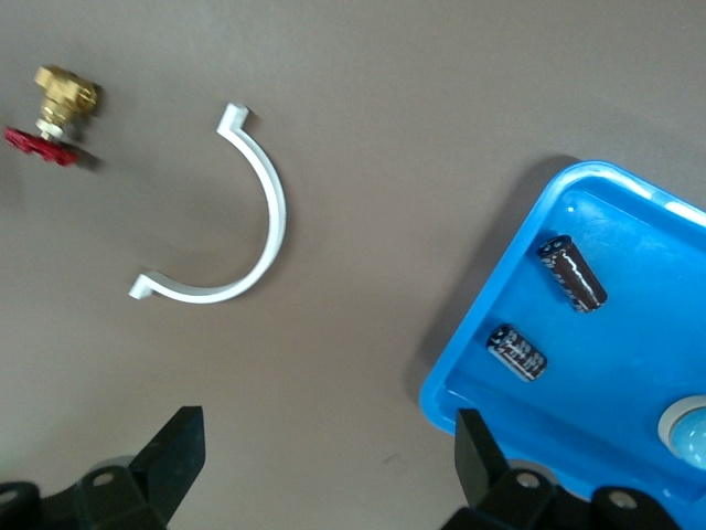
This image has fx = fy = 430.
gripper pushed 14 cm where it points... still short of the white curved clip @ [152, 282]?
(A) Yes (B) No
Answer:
(A) Yes
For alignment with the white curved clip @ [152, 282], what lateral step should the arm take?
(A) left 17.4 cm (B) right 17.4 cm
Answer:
(A) left 17.4 cm
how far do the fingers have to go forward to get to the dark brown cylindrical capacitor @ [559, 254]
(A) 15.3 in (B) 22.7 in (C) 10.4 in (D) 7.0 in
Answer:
(D) 7.0 in
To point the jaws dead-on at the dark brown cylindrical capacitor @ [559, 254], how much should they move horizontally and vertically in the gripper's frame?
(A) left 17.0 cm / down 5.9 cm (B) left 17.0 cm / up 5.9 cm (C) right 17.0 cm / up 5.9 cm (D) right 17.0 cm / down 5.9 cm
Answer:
(C) right 17.0 cm / up 5.9 cm
